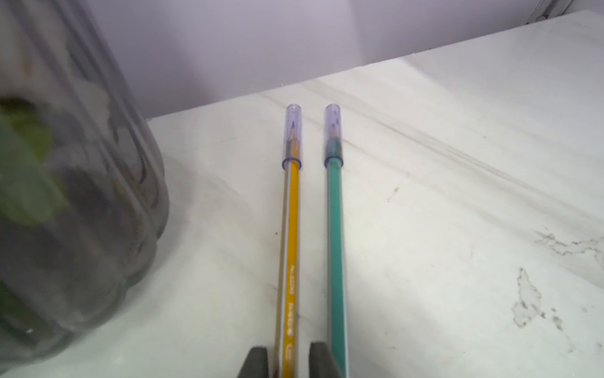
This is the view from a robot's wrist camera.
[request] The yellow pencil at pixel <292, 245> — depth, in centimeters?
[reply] 13.1
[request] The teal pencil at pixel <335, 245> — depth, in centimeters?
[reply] 13.5
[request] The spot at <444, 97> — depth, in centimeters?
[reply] 23.3
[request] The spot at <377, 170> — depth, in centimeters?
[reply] 17.1
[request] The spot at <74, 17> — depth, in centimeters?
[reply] 7.3
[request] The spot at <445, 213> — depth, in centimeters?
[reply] 15.9
